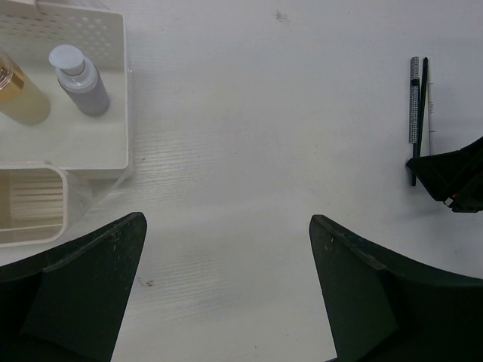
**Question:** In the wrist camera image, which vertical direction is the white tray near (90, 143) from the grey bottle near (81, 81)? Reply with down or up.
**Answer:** down

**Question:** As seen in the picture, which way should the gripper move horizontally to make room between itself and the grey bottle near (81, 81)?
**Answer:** right

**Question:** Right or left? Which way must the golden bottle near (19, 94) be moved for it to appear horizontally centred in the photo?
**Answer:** right

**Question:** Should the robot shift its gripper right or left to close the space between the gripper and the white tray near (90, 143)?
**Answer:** left

